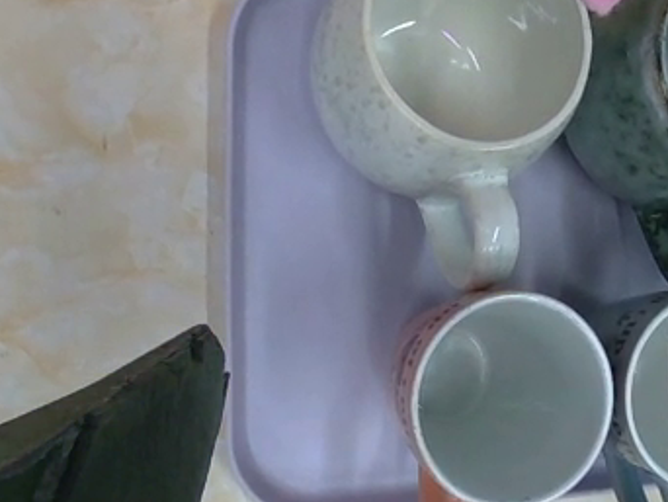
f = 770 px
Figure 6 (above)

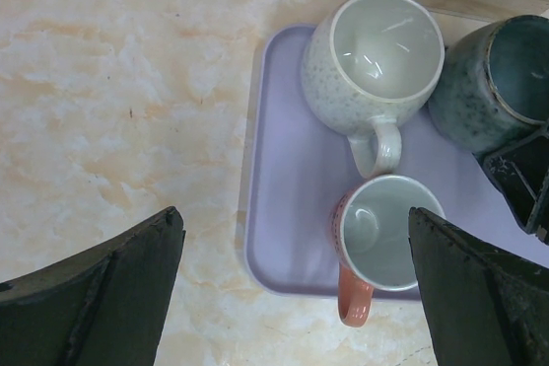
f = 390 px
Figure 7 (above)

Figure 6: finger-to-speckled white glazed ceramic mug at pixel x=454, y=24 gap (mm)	198
